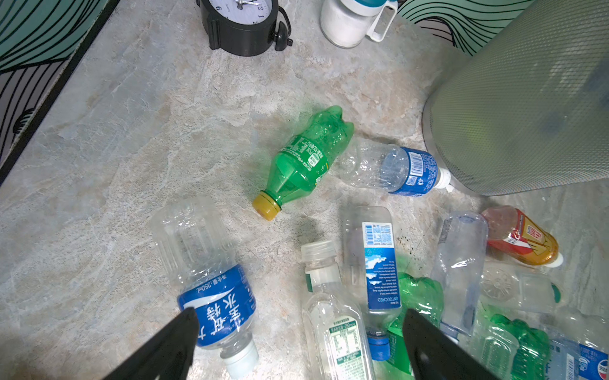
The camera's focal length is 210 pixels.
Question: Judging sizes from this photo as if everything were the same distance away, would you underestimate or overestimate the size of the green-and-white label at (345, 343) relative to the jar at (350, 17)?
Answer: Overestimate

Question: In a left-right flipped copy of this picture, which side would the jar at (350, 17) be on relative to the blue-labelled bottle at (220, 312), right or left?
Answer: Left

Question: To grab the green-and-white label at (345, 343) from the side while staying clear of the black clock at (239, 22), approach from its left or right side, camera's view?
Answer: Right

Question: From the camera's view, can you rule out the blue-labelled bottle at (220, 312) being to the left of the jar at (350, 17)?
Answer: No

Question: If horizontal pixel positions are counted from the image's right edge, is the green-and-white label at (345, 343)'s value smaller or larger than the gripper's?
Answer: Smaller

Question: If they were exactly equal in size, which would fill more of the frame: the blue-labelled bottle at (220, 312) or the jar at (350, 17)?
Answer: The blue-labelled bottle

